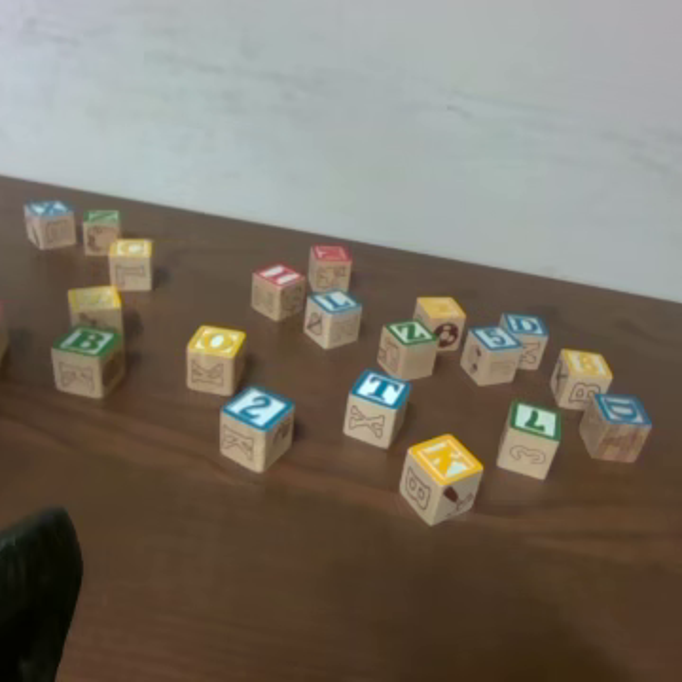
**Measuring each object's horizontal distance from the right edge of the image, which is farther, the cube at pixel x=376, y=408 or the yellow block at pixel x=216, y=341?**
The yellow block.

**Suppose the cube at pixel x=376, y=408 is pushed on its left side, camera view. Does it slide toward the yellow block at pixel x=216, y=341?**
No.

